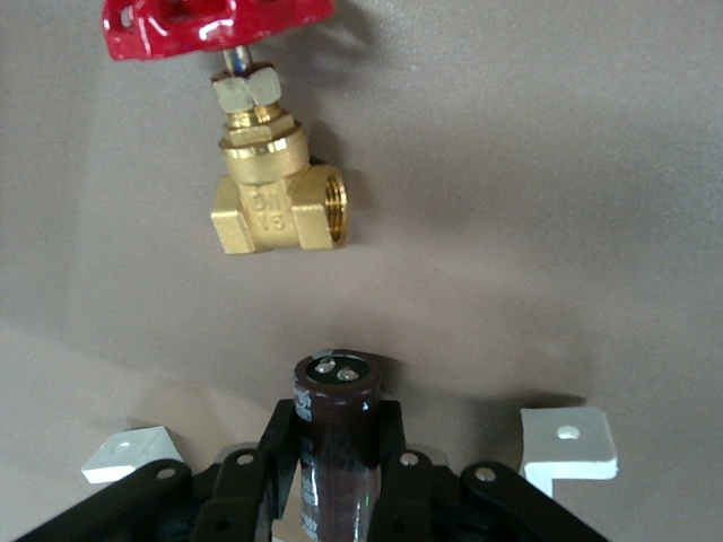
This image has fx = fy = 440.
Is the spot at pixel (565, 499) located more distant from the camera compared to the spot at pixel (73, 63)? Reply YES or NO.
YES.
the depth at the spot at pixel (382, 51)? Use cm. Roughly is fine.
12
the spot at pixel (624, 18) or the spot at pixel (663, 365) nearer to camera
spot at pixel (624, 18)
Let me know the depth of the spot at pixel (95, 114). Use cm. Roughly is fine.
14
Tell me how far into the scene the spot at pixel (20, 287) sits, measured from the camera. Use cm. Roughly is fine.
18
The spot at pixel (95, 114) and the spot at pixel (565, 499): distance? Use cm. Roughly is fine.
22
